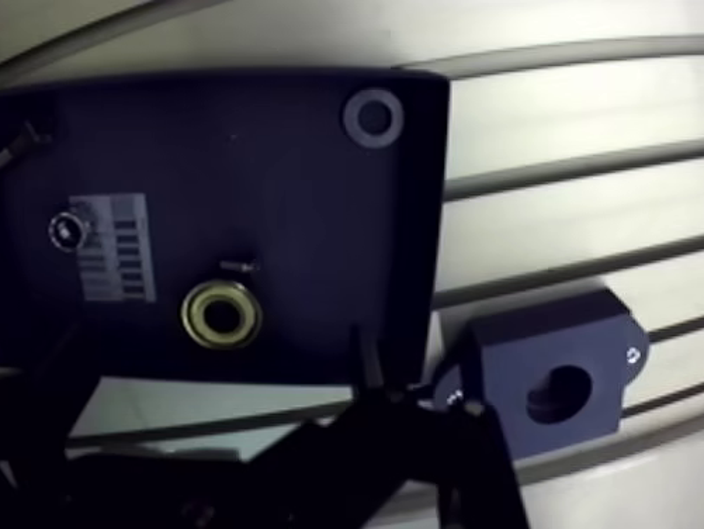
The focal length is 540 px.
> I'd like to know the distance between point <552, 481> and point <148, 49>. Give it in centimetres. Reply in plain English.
The estimated distance from point <148, 49> to point <552, 481> is 30.9 centimetres.
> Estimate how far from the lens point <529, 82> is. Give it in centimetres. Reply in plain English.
From where the picture was taken, point <529, 82> is about 20.5 centimetres away.
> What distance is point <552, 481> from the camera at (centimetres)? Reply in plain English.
Measured from the camera, point <552, 481> is 28.7 centimetres away.
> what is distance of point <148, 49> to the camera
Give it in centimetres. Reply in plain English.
From the viewpoint of this photo, point <148, 49> is 19.1 centimetres away.
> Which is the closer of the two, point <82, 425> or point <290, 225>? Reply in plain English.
Of point <290, 225> and point <82, 425>, the one nearer the lens is point <290, 225>.
